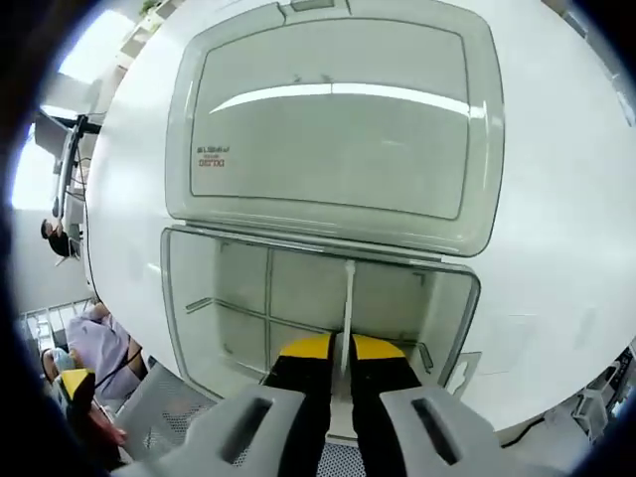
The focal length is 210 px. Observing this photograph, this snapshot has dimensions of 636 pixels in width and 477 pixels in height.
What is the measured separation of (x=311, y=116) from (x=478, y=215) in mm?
81

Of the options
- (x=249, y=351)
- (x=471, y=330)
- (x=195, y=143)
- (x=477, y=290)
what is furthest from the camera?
(x=249, y=351)

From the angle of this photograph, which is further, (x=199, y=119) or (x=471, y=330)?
(x=471, y=330)

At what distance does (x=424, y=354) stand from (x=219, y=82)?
192mm

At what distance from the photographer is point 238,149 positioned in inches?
3.41

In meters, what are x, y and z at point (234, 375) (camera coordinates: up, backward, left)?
(-0.112, -0.136, 0.084)

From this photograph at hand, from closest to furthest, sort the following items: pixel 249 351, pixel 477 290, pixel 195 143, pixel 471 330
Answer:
pixel 477 290 < pixel 195 143 < pixel 471 330 < pixel 249 351

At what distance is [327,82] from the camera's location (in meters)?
0.07

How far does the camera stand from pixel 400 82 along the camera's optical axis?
2.51 inches

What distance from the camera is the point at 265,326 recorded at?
135 mm

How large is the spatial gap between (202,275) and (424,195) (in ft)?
0.48

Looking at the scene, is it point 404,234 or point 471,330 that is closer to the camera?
point 404,234

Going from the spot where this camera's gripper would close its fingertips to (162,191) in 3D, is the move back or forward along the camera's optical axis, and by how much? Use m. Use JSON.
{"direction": "forward", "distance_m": 0.024}

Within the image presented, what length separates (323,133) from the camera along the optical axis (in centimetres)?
7.8

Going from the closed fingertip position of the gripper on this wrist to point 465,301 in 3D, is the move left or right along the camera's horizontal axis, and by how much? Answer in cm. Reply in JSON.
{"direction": "right", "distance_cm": 4.3}

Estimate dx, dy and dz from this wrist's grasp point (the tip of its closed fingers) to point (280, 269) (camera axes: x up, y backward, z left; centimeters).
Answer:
(3.8, -0.2, 4.5)

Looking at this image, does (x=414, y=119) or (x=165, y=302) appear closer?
(x=414, y=119)

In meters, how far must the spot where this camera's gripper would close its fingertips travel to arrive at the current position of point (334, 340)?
0.03

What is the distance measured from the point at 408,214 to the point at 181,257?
0.13 m

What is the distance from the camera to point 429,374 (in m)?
0.09

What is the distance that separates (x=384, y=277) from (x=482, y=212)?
0.220ft

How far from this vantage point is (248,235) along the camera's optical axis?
0.289 feet

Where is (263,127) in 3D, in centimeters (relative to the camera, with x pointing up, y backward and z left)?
(5.3, -8.2, 3.2)

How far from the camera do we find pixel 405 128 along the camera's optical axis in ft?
0.23

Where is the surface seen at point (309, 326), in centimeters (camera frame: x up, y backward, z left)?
(-5.5, -12.9, 1.6)

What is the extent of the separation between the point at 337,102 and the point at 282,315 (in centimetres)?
12.7

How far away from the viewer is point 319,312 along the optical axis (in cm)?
12.8
